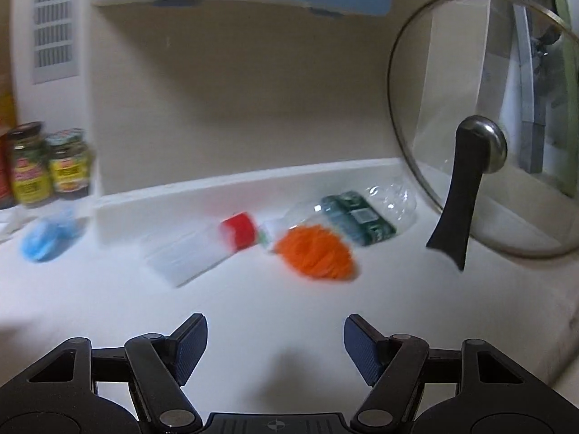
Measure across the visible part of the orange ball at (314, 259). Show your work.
Actual size: about 5.2 cm
Endpoints: (300, 274), (338, 236)
Apparent size = sqrt((338 - 300)^2 + (274 - 236)^2) = 54 px
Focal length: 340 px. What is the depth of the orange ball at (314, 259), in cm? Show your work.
Distance = focal length * actual size / apparent size = 340 * 5.2 / 54 = 32.7 cm
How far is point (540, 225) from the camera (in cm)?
32.1
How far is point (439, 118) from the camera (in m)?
0.437
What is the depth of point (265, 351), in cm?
25.3
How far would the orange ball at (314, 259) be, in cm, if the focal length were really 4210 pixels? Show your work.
Distance = focal length * actual size / apparent size = 4210 * 5.2 / 54 = 405.4 cm
